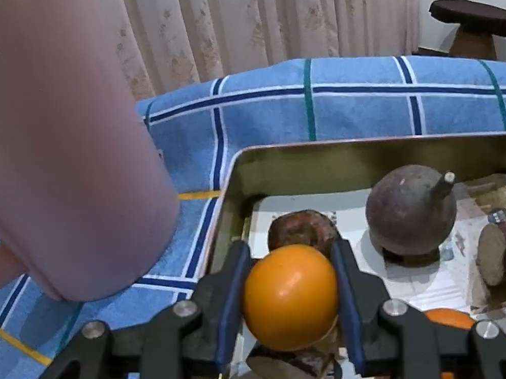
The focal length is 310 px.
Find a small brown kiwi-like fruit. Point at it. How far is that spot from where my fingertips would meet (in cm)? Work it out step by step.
Where the fingertips would meet: pixel (290, 252), depth ≈ 13.1 cm
Small brown kiwi-like fruit: pixel (312, 228), depth ≈ 15.5 cm
Ahead = object depth - fingertip depth = 15.5 - 13.1 = 2.4 cm
Right of the fingertips ≈ 1.1 cm
Down from the fingertips ≈ -0.6 cm
Distance = √(ahead² + right² + down²) = √(2.4² + 1.1² + (-0.6)²) = 2.7 cm
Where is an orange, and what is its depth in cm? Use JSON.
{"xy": [289, 290], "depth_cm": 9.2}
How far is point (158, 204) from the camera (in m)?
0.193
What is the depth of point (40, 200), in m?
0.123
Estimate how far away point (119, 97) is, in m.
0.164
